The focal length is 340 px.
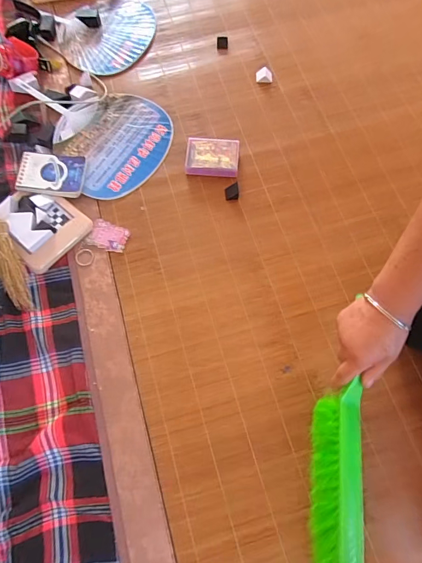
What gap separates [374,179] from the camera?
0.619 metres

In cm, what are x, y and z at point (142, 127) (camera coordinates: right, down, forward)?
(-13.2, -29.9, 66.0)

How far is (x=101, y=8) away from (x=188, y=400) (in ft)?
2.829

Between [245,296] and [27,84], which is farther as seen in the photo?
[27,84]

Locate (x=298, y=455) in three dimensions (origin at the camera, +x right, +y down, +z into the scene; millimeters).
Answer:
(122, 244, 478)

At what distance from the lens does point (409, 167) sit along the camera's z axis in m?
0.631

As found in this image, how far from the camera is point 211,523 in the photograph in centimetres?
45.0

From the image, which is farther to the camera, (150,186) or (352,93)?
(352,93)

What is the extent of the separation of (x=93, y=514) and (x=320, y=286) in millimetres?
458

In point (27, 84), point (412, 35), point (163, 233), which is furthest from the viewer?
point (412, 35)

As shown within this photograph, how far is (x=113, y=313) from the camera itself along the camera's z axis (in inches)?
21.40

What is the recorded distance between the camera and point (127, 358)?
20.44 inches

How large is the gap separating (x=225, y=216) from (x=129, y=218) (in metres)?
0.171

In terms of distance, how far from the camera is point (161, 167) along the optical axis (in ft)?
2.111

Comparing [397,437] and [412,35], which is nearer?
[397,437]

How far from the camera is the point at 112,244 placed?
1.911 feet

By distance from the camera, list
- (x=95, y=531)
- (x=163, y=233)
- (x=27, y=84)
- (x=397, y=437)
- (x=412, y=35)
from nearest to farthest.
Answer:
(x=95, y=531) < (x=397, y=437) < (x=163, y=233) < (x=27, y=84) < (x=412, y=35)

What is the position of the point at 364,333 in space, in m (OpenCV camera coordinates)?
(0.187, 0.063, 0.414)

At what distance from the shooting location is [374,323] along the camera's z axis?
0.413m

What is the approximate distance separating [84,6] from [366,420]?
39.58 inches

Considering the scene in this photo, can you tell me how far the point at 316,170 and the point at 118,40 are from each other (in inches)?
20.61

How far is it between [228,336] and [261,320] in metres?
0.058

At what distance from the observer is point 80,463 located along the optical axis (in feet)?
1.536
